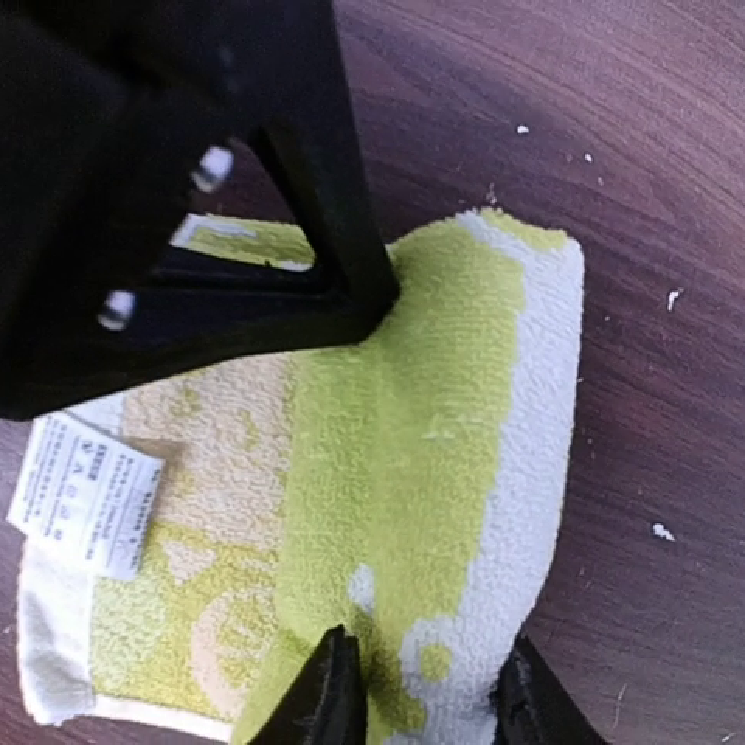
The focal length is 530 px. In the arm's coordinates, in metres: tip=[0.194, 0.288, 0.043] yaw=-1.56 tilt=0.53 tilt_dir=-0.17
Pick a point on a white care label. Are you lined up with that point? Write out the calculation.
White care label: at (86, 489)
Where the gripper would land: (424, 651)
Gap right in the picture ≈ -0.078 m
Gap up in the picture ≈ 0.029 m
Picture right, in the arm's axes = (cos(yaw), sin(yaw)) = (cos(-1.56), sin(-1.56)) = (0.011, -1.000)
Picture up, in the arm's axes = (-sin(yaw), cos(yaw)) = (1.000, 0.011)
Move = gap right × picture right + gap up × picture up = -0.078 × (0.011, -1.000) + 0.029 × (1.000, 0.011) = (0.028, 0.078) m
New position = tip + move = (0.194, 0.288) + (0.028, 0.078) = (0.222, 0.366) m
Length of the move = √(0.028² + 0.078²) = 0.083 m
Lined up (within 0.02 m)? 0.083 ≥ 0.02, so no
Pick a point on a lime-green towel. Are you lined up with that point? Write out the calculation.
Lime-green towel: at (368, 488)
Where the gripper would land: (424, 651)
Gap right in the picture ≈ -0.010 m
Gap up in the picture ≈ 0.031 m
Picture right, in the arm's axes = (cos(yaw), sin(yaw)) = (cos(-1.56), sin(-1.56)) = (0.011, -1.000)
Picture up, in the arm's axes = (-sin(yaw), cos(yaw)) = (1.000, 0.011)
Move = gap right × picture right + gap up × picture up = -0.010 × (0.011, -1.000) + 0.031 × (1.000, 0.011) = (0.031, 0.010) m
New position = tip + move = (0.194, 0.288) + (0.031, 0.010) = (0.225, 0.298) m
Length of the move = √(0.031² + 0.010²) = 0.033 m
Lined up (within 0.02 m)? 0.033 ≥ 0.02, so no
